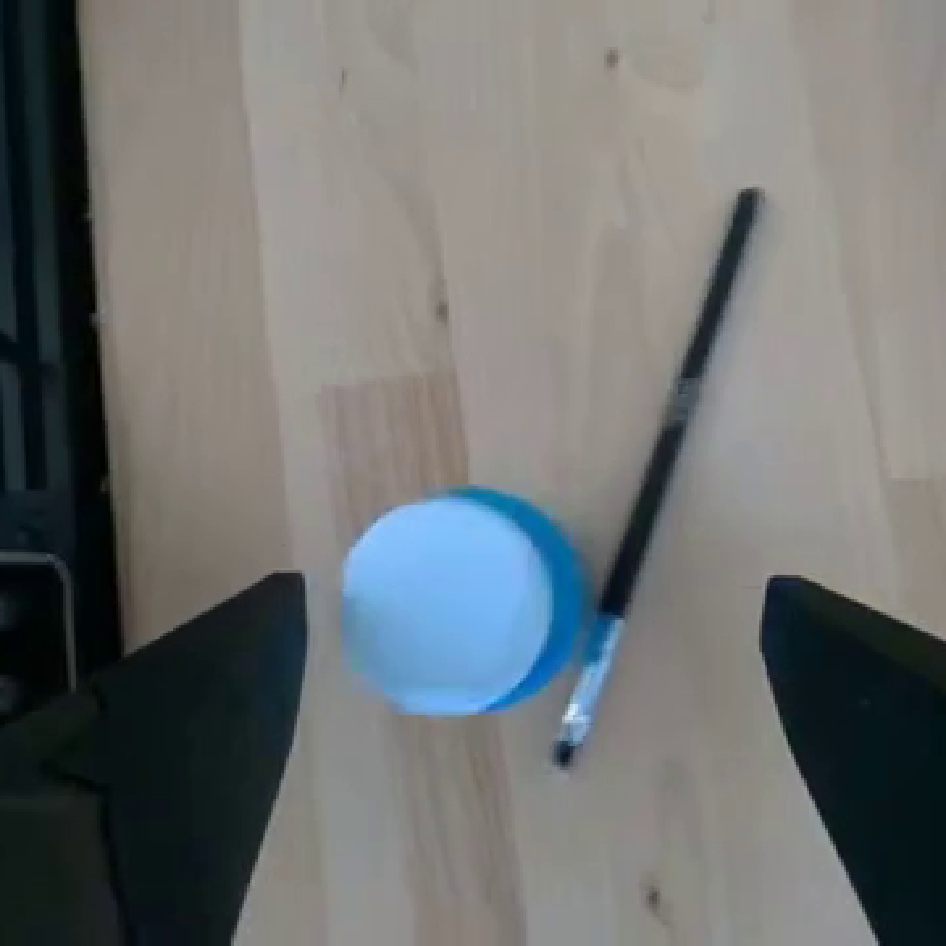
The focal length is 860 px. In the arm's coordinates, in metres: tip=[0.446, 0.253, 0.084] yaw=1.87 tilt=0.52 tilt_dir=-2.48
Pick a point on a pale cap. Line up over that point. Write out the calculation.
Pale cap: pixel (466, 603)
Where the gripper would land: (545, 612)
Offset right in the image ≈ -0.010 m
Offset up in the image ≈ 0.001 m
Image right, in the arm's axes = (cos(yaw), sin(yaw)) = (cos(1.87), sin(1.87)) = (-0.295, 0.956)
Image up, in the arm's axes = (-sin(yaw), cos(yaw)) = (-0.956, -0.295)
Move = offset right × image right + offset up × image up = -0.010 × (-0.295, 0.956) + 0.001 × (-0.956, -0.295) = (0.002, -0.010) m
Goal = tip + move = (0.446, 0.253) + (0.002, -0.010) = (0.448, 0.243) m
Length of the move = √(0.002² + (-0.010)²) = 0.010 m
Lined up before the move (within 0.02 m)? 0.010 < 0.02, so yes
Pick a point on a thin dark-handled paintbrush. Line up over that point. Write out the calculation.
Thin dark-handled paintbrush: pixel (660, 474)
Where the gripper would land: (545, 612)
Offset right in the image ≈ 0.017 m
Offset up in the image ≈ 0.028 m
Image right, in the arm's axes = (cos(yaw), sin(yaw)) = (cos(1.87), sin(1.87)) = (-0.295, 0.956)
Image up, in the arm's axes = (-sin(yaw), cos(yaw)) = (-0.956, -0.295)
Move = offset right × image right + offset up × image up = 0.017 × (-0.295, 0.956) + 0.028 × (-0.956, -0.295) = (-0.032, 0.008) m
Goal = tip + move = (0.446, 0.253) + (-0.032, 0.008) = (0.414, 0.261) m
Length of the move = √((-0.032)² + 0.008²) = 0.033 m
Lined up before the move (within 0.02 m)? 0.033 ≥ 0.02, so no
